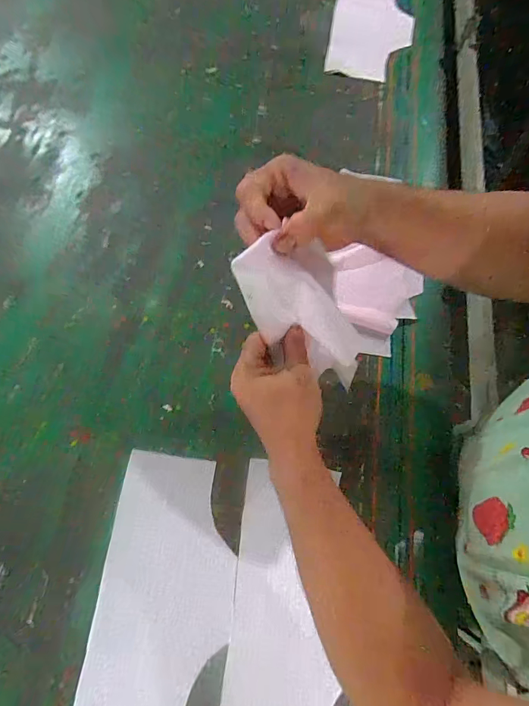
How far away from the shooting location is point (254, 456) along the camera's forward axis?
0.504 metres

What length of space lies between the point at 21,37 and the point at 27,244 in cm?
52.5

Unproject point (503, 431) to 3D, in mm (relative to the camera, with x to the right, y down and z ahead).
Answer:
(227, 75, 376)

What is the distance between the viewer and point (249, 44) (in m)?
0.694

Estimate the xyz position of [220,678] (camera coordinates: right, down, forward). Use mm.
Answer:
(-47, 350, 413)

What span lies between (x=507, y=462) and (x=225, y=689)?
372 mm

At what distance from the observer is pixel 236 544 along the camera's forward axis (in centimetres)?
46.5

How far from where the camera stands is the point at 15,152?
69.8 cm

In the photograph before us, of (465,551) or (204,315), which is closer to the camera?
(465,551)

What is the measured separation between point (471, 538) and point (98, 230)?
63.0cm

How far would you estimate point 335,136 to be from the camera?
0.842 meters

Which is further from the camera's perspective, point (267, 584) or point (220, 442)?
point (220, 442)

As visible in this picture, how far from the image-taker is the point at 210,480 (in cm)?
49.2

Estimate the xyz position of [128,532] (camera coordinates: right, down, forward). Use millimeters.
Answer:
(-163, 217, 471)

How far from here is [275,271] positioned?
35.0 cm

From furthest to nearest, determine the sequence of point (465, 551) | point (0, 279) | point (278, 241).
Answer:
point (0, 279)
point (465, 551)
point (278, 241)

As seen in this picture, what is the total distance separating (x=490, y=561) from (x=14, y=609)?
1.772 ft

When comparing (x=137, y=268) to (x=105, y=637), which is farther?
(x=137, y=268)

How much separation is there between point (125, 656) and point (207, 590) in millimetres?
109

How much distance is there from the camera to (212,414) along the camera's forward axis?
526mm

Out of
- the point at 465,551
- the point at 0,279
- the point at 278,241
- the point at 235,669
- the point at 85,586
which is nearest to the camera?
the point at 278,241

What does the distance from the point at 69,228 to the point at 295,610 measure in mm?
623

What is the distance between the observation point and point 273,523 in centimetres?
47.5
